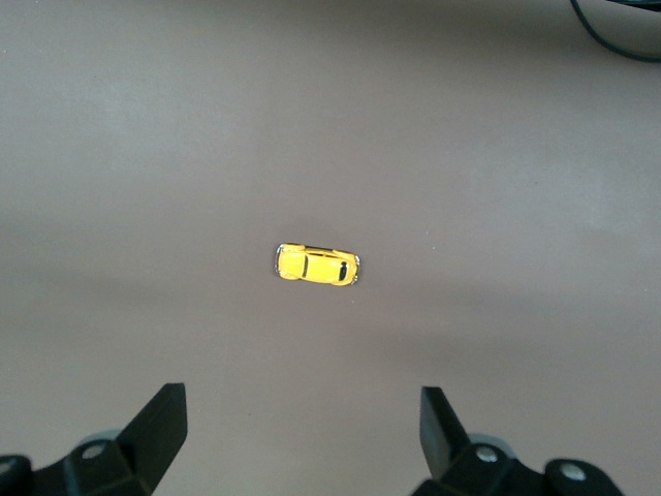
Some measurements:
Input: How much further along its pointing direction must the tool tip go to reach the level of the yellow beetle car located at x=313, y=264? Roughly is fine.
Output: About 0.36 meters.
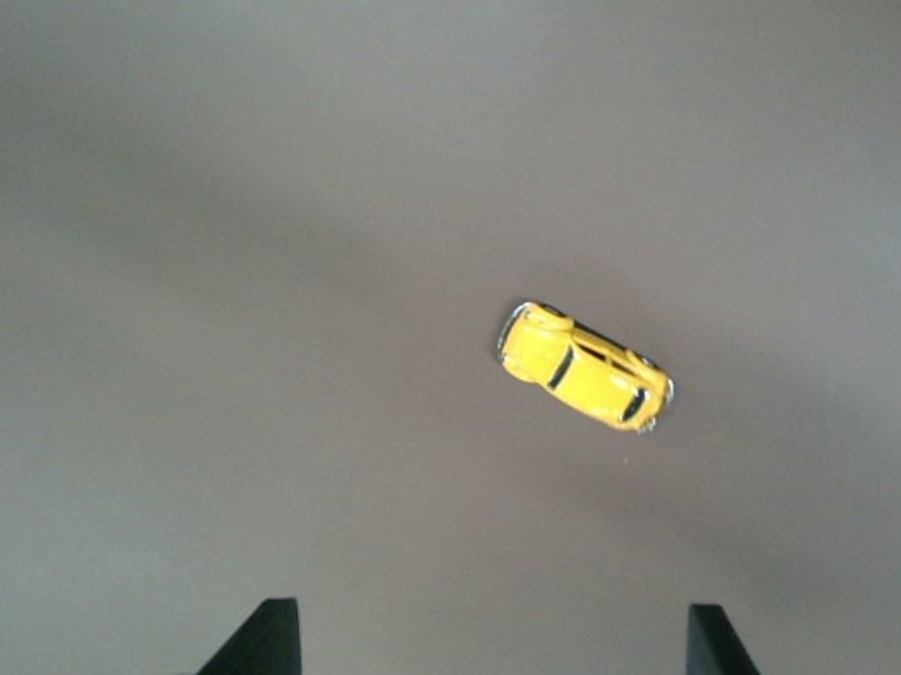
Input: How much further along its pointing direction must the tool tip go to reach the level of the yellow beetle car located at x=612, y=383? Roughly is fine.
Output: About 0.23 meters.
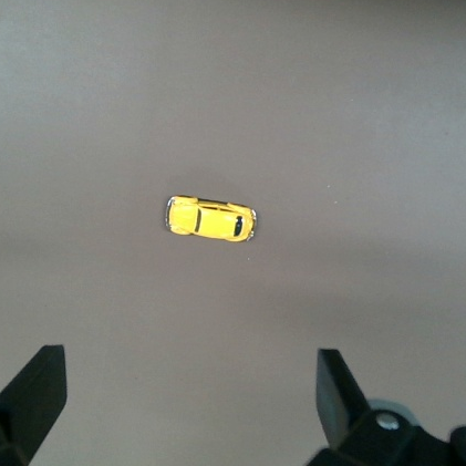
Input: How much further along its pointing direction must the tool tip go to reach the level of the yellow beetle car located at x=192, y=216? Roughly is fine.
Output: About 0.36 meters.
